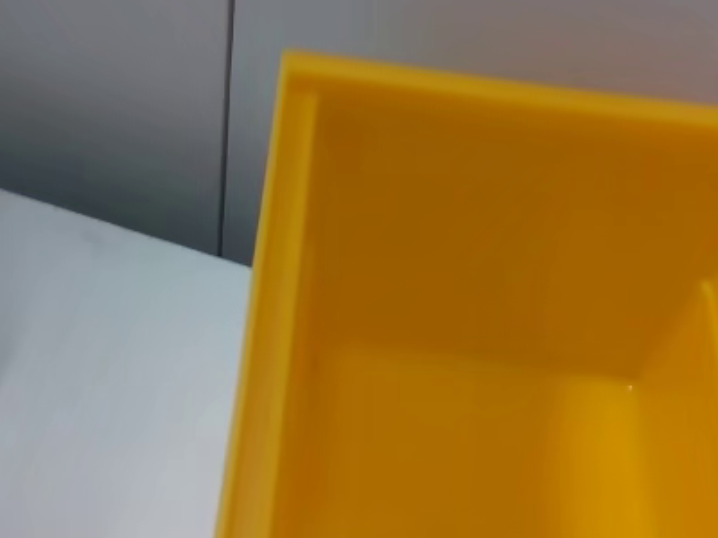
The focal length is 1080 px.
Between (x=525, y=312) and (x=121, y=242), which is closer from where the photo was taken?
(x=525, y=312)

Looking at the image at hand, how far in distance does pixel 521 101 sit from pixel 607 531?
13.8 cm

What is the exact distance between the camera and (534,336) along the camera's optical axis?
0.343m

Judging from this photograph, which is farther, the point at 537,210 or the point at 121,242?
the point at 121,242

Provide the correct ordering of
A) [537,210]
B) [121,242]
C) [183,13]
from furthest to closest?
[121,242], [183,13], [537,210]

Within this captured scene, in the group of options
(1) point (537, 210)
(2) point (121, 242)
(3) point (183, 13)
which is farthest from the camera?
(2) point (121, 242)

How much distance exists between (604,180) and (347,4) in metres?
0.090

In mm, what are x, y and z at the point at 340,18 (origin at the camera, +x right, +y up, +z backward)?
(-6, 73, -316)

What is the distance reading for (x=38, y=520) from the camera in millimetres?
310

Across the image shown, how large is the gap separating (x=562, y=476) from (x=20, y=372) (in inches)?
6.68

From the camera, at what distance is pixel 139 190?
0.403 meters

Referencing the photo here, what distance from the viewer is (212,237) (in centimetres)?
41.3

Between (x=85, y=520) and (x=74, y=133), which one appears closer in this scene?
(x=85, y=520)

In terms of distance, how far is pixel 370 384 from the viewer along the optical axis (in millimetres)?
345

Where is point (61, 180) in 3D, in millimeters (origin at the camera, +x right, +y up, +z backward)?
(-112, 34, -411)

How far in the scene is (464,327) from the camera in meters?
0.340

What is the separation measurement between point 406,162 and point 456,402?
9.6 centimetres

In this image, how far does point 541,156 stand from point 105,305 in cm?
15.6

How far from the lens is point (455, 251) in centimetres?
31.2

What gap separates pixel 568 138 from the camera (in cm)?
27.4

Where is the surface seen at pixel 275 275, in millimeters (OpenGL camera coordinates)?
(-18, -1, -239)

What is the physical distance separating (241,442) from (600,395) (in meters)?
0.170

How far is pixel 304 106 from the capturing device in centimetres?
26.2
